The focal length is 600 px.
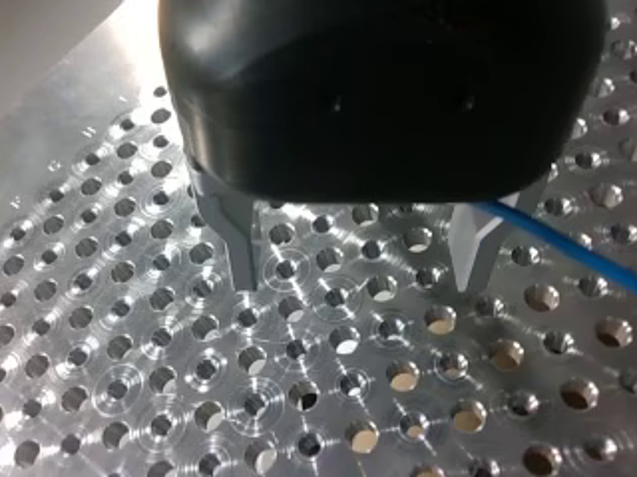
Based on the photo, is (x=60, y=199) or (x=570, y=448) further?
(x=60, y=199)

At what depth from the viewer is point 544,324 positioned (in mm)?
167

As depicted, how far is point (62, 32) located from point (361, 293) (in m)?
0.209

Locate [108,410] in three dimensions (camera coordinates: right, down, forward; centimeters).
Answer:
(-6.3, 5.2, 18.1)

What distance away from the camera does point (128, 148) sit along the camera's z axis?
0.783 feet

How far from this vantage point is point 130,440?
175mm

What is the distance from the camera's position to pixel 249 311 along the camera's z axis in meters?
0.189

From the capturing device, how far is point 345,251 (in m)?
0.193

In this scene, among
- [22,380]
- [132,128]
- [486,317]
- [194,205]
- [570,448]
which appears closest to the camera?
[570,448]

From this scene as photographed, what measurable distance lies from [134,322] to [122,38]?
0.479ft

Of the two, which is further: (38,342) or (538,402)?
(38,342)

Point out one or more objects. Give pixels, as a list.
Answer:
- cable (600, 267)

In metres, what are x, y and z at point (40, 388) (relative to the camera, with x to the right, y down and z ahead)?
(-0.088, 0.048, 0.190)

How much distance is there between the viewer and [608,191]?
0.185 metres

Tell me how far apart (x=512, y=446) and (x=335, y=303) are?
0.208 feet

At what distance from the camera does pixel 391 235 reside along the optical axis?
0.631ft

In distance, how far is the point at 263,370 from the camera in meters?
0.177

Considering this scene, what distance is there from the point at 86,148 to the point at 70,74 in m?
0.049
